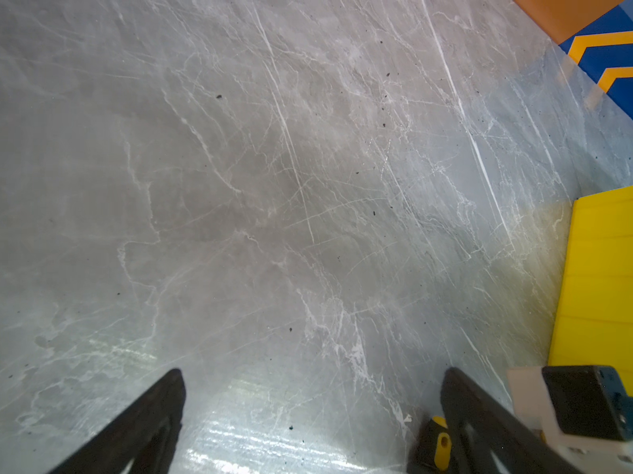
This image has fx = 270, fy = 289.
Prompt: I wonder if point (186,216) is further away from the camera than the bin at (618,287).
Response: no

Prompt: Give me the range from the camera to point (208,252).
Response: 18.3 centimetres

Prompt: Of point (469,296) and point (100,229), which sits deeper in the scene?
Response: point (469,296)

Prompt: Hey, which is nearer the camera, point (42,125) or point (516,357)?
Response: point (42,125)

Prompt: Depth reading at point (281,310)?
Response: 19.5 centimetres

